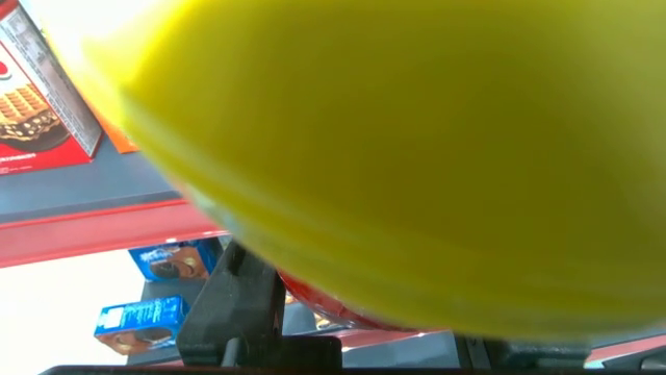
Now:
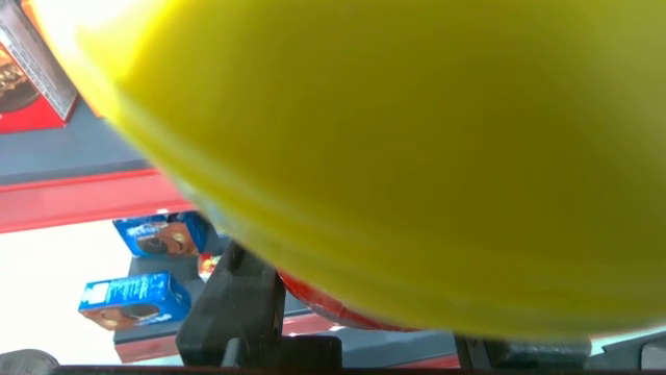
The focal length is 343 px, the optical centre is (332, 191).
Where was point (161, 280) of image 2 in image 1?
[174, 304]
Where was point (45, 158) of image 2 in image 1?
[73, 193]
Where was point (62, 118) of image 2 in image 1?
[89, 154]
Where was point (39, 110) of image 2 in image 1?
[68, 149]
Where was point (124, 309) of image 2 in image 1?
[138, 333]
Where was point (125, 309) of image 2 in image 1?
[139, 333]
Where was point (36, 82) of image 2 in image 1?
[68, 124]
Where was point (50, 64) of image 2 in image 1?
[80, 107]
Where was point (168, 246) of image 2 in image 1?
[179, 270]
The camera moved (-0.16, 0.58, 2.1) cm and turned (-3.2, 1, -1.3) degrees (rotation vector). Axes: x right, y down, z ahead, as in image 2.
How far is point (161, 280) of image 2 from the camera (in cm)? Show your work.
Match in image 1: (174, 304)
Lens distortion: small
Corrected for the turn = (174, 304) rotated by (3.2, -1, 1.3) degrees = (167, 280)
Shift in x = 167 - 161 = 6 px, too small to triangulate
Depth ~ 53.8 cm
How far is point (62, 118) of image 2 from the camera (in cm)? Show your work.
Match in image 1: (89, 154)
Lens distortion: small
Corrected for the turn = (89, 154) rotated by (3.2, -1, 1.3) degrees = (79, 128)
Shift in x = 79 - 62 = 17 px
Pixels from centre = 79 - 332 = -253 px
Depth = (focal length * move right - pixels from centre * move ahead) / shift = (343 * (-0.16) - (-253) * 2.1) / 17 = (-54.88 - (-531.3)) / 17 = 476.42 / 17 = 28.0 cm
